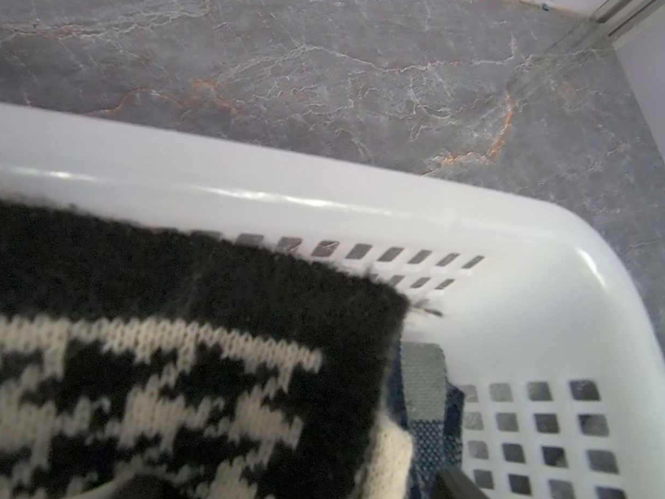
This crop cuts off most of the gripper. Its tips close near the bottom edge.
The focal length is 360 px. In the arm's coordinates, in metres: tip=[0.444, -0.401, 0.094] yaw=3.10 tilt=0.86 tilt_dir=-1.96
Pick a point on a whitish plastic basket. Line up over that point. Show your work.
Whitish plastic basket: at (582, 454)
Where the gripper would land: (229, 458)
Error right in the picture ≈ 0.103 m
Error up in the picture ≈ 0.004 m
Picture right, in the arm's axes = (cos(yaw), sin(yaw)) = (cos(3.10), sin(3.10)) = (-0.999, 0.042)
Picture up, in the arm's axes = (-sin(yaw), cos(yaw)) = (-0.042, -0.999)
Move = error right * picture right + error up * picture up = 0.103 * (-0.999, 0.042) + 0.004 * (-0.042, -0.999) = (-0.103, 0.000) m
Target = tip + move = (0.444, -0.401) + (-0.103, 0.000) = (0.341, -0.401) m
Distance to move = sqrt((-0.103)^2 + 0.000^2) = 0.103 m
Lined up already (within 0.02 m)? 0.103 >= 0.02, so no
